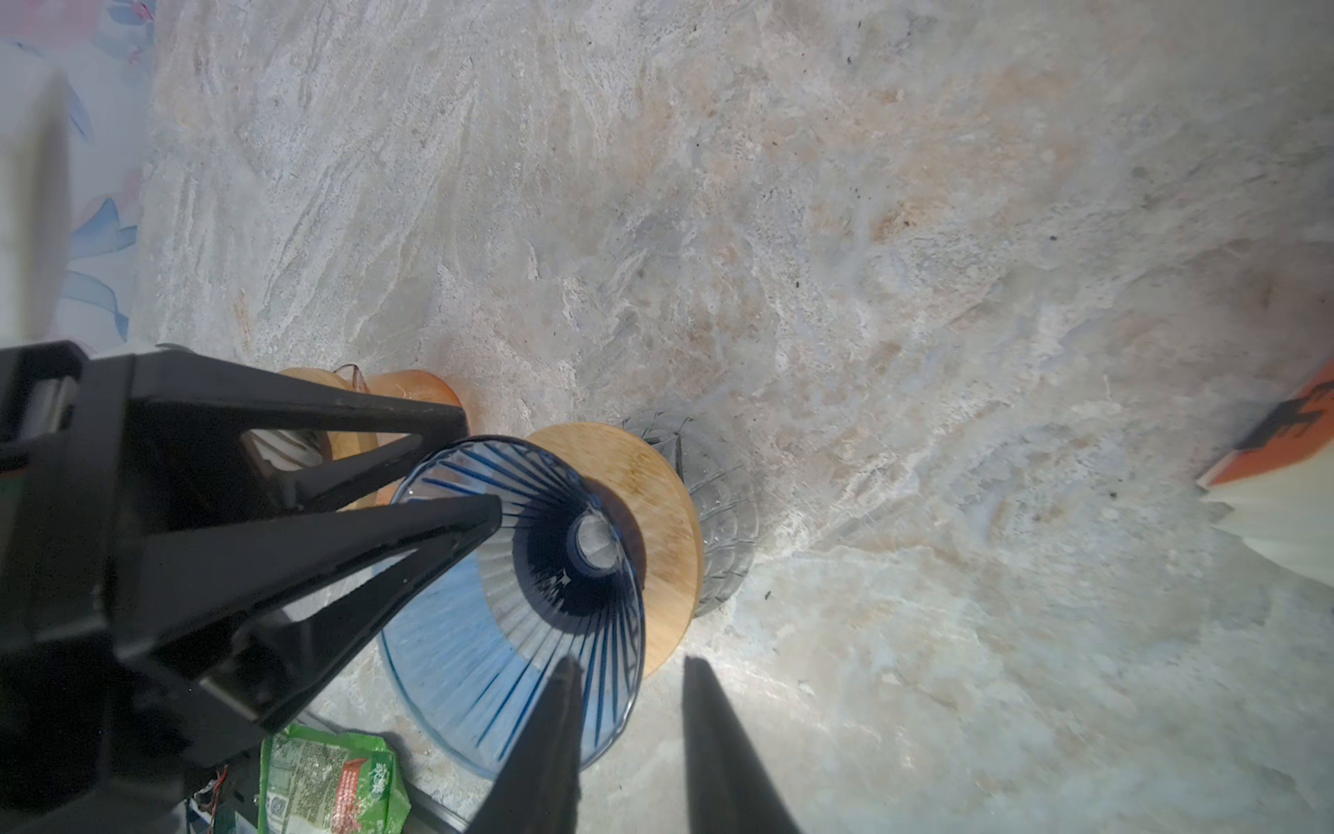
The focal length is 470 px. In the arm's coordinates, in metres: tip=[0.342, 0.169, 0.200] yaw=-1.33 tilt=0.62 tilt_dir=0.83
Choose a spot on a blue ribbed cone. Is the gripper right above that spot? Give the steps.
Blue ribbed cone: at (520, 577)
Where the gripper would land: (709, 570)
Error right in the picture ~ -0.077 m
Error up in the picture ~ -0.008 m
Picture right, in the arm's axes = (cos(yaw), sin(yaw)) = (cos(-1.33), sin(-1.33)) = (0.238, -0.971)
Picture up, in the arm's axes = (-sin(yaw), cos(yaw)) = (0.971, 0.238)
Move = error right * picture right + error up * picture up = -0.077 * (0.238, -0.971) + (-0.008) * (0.971, 0.238) = (-0.026, 0.073) m
Target = tip + move = (0.342, 0.169) + (-0.026, 0.073) = (0.316, 0.242) m
Length of the move = sqrt((-0.026)**2 + 0.073**2) = 0.077 m
Lined up (within 0.02 m)? 0.077 >= 0.02, so no
